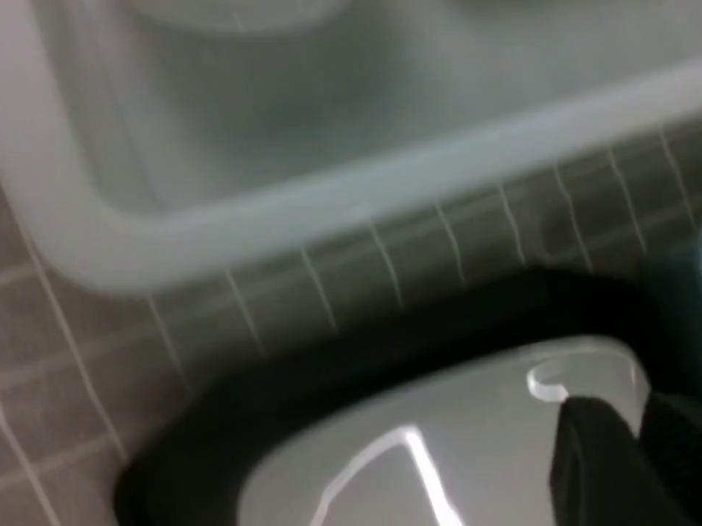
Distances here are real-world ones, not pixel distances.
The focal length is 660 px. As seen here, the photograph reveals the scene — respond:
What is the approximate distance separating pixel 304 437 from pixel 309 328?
0.06 m

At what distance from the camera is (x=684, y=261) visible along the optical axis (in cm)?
32.6

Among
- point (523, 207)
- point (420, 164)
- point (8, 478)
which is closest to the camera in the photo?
point (420, 164)

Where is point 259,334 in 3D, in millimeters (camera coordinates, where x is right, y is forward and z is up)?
(-46, 341, -37)

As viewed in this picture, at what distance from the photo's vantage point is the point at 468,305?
0.34m

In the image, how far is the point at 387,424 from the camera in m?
0.34

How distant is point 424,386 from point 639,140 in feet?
0.66

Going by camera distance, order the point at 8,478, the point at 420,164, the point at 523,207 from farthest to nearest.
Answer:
the point at 523,207 → the point at 8,478 → the point at 420,164

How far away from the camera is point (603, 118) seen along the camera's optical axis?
0.22 m

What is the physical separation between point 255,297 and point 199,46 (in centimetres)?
12.7

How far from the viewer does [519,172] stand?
21.4cm

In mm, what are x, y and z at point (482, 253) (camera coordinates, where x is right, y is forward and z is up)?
(73, 367, 5)

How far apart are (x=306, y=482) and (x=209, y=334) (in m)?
0.09

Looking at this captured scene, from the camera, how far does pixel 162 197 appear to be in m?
0.33

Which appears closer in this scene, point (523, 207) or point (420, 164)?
point (420, 164)

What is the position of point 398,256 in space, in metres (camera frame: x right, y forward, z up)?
(0.026, 0.357, 0.003)

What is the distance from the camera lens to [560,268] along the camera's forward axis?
356 millimetres

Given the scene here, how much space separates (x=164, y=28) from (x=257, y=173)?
81 mm

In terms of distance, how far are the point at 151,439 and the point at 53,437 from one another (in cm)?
4.4

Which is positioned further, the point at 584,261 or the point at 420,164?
the point at 584,261

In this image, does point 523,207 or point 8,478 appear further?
point 523,207

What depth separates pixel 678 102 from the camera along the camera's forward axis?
0.23 m

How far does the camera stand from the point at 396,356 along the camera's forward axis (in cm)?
32.7
